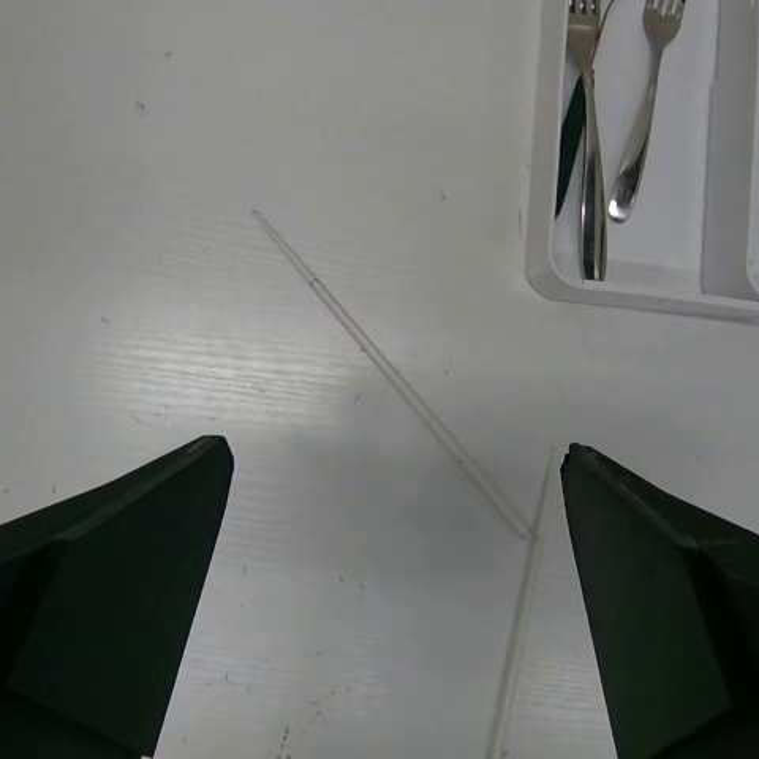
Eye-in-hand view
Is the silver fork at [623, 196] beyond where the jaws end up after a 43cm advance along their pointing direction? No
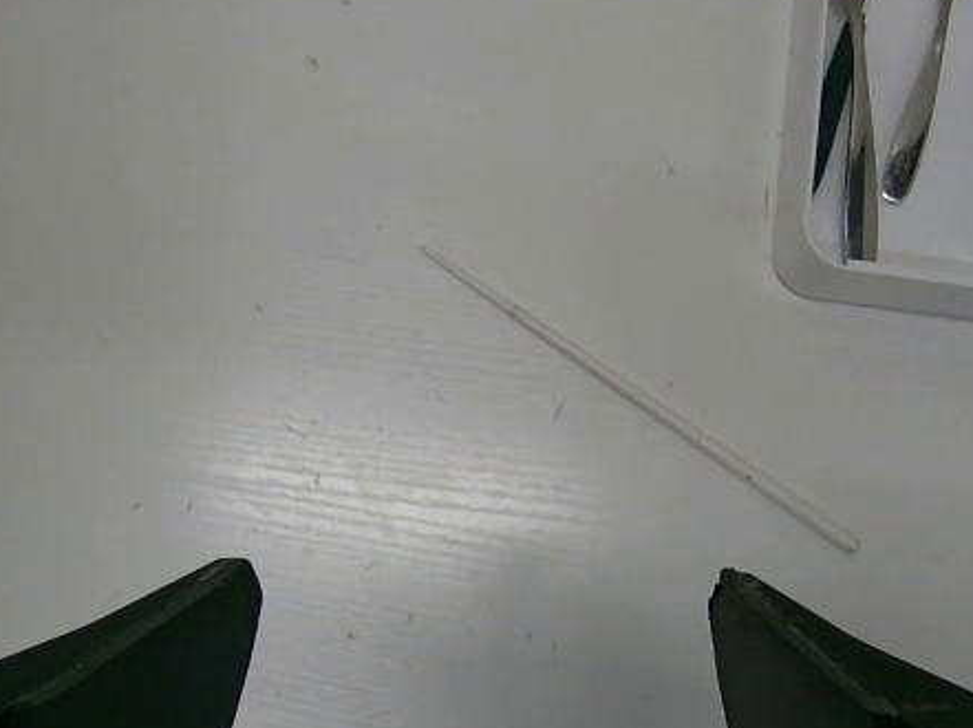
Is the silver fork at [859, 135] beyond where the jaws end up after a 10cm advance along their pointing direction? Yes
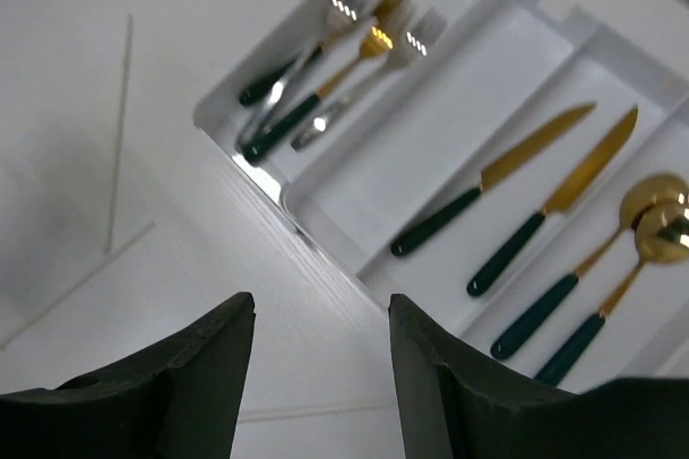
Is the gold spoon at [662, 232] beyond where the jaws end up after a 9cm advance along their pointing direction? Yes
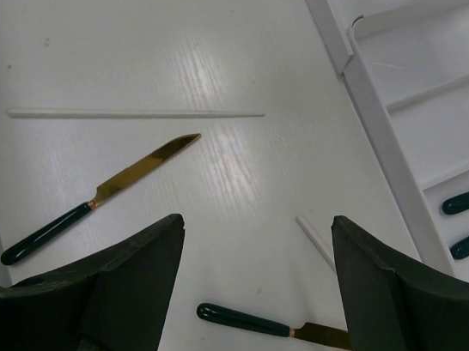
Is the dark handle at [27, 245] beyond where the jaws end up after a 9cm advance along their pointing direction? No
